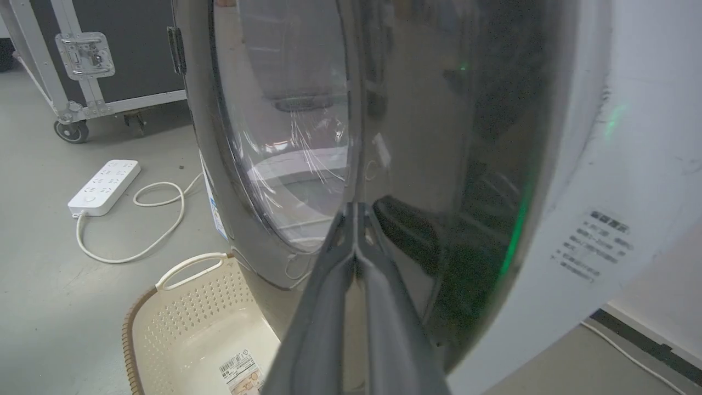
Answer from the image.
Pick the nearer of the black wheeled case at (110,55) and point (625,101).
Point (625,101).

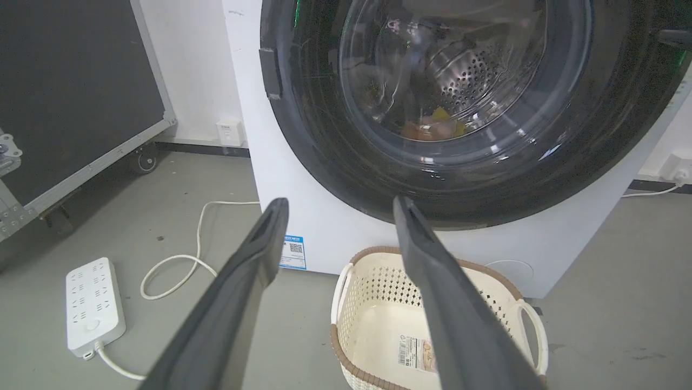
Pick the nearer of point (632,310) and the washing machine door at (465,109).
The washing machine door at (465,109).

